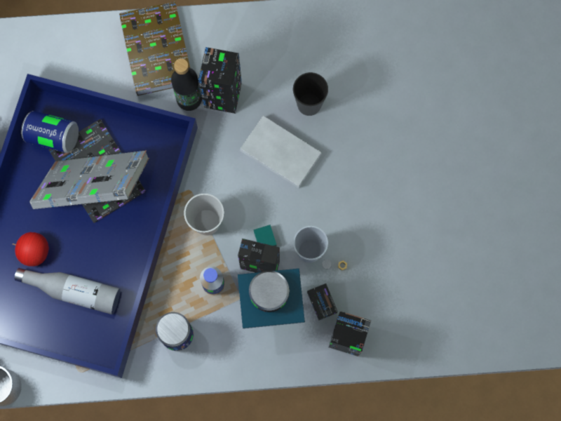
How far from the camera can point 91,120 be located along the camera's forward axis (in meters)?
2.690

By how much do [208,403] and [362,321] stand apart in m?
1.058

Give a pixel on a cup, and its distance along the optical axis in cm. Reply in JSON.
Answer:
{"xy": [204, 213], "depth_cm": 264.1}

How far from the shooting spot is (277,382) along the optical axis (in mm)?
2564

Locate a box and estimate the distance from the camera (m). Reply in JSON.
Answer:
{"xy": [258, 256], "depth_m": 2.446}

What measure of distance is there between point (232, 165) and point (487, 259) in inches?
24.40

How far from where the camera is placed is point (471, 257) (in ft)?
8.614

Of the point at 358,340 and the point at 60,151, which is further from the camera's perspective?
the point at 60,151

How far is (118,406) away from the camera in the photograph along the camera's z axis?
133.84 inches

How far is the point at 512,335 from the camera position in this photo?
258.8 cm

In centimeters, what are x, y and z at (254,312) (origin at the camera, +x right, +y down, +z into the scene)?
(-5.5, 21.7, 246.2)

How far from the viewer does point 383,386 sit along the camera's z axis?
11.201ft

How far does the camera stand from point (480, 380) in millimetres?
3418

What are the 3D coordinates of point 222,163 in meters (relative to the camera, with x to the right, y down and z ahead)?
(-0.134, -0.109, 2.672)

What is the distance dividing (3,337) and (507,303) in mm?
1133

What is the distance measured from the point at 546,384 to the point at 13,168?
1704mm

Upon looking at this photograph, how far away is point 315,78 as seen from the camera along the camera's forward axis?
2.620 meters

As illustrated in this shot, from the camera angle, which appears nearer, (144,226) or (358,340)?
(358,340)
